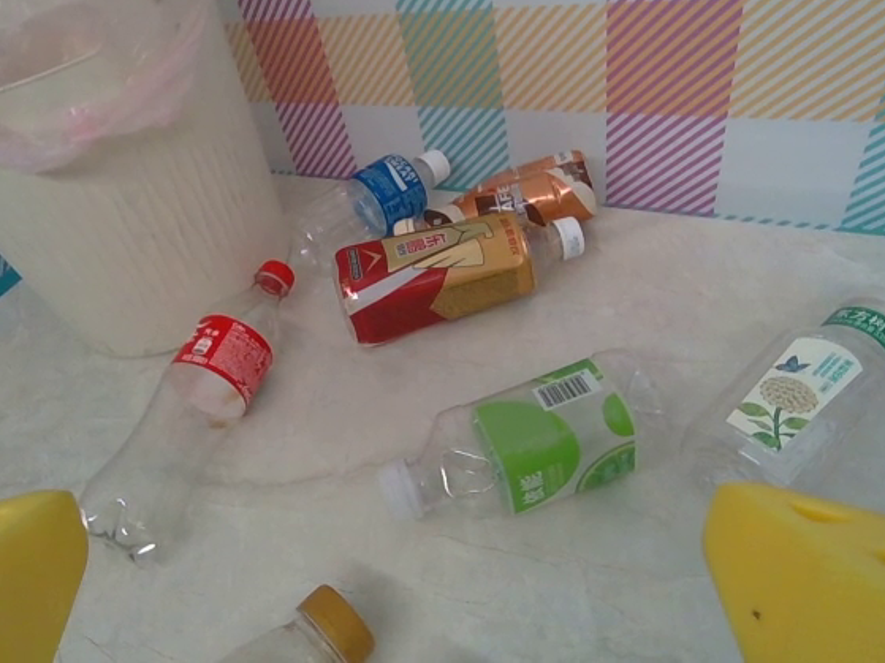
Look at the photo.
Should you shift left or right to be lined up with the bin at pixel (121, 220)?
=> Left
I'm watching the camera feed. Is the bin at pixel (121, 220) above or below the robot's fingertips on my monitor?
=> Above
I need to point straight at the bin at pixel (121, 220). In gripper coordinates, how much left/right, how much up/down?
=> Left: 18.4 cm and down: 7.7 cm
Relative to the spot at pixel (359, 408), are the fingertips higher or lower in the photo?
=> Lower
